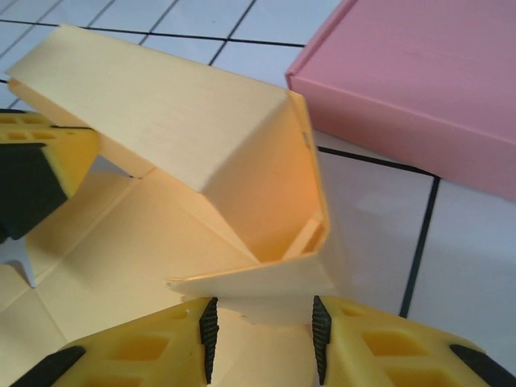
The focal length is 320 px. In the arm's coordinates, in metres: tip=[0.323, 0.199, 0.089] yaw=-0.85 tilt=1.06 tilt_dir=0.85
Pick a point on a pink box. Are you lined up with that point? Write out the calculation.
Pink box: at (409, 80)
Spot straight below the gripper: (298, 350)
Error right in the picture ≈ 0.076 m
Error up in the picture ≈ 0.125 m
Picture right, in the arm's axes = (cos(yaw), sin(yaw)) = (cos(-0.85), sin(-0.85)) = (0.660, -0.751)
Picture up, in the arm's axes = (-sin(yaw), cos(yaw)) = (0.751, 0.660)
Move = error right × picture right + error up × picture up = 0.076 × (0.660, -0.751) + 0.125 × (0.751, 0.660) = (0.144, 0.025) m
Goal = tip + move = (0.323, 0.199) + (0.144, 0.025) = (0.467, 0.224) m
Distance to move = √(0.144² + 0.025²) = 0.146 m
Lined up (within 0.02 m)? 0.146 ≥ 0.02, so no
